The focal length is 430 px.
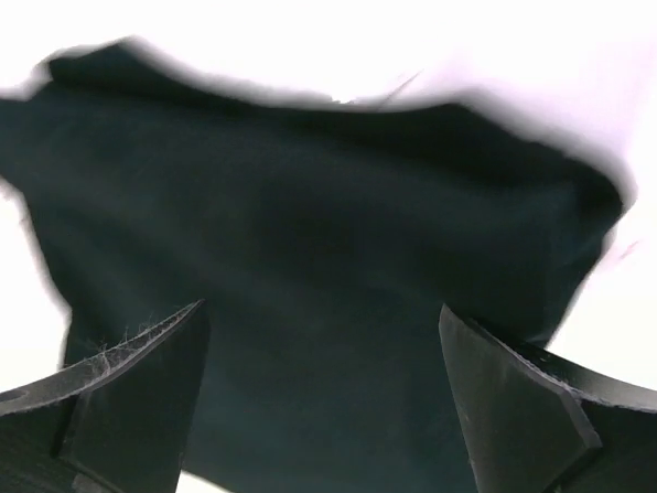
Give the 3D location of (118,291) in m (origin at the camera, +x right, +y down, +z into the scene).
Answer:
(-0.115, 0.025, 0.236)

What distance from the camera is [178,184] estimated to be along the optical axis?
0.184 metres

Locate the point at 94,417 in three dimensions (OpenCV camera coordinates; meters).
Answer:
(-0.042, 0.031, 0.076)

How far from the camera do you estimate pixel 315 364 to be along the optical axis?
0.198 meters

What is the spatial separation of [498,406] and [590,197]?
7.8cm

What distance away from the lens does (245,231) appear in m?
0.179

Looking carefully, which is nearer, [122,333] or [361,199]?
[361,199]

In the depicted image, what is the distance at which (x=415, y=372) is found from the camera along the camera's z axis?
0.182 m

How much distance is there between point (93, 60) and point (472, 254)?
174mm

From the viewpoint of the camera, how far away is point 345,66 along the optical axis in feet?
0.482

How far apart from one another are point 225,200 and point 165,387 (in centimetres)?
8.8

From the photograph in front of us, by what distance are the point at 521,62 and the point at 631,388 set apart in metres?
0.095

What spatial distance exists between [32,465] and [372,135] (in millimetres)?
129

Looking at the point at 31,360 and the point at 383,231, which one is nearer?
the point at 383,231

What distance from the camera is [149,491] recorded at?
0.322ft

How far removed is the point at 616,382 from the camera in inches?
3.19

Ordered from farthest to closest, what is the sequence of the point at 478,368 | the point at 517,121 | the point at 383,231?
the point at 383,231, the point at 517,121, the point at 478,368

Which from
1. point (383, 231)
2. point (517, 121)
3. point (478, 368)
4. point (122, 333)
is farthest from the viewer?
point (122, 333)

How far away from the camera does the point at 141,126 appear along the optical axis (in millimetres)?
182

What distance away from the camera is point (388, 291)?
167mm

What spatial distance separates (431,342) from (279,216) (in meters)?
0.079

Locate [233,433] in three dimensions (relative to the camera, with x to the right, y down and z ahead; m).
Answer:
(-0.055, 0.109, 0.247)

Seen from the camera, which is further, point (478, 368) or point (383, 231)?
point (383, 231)
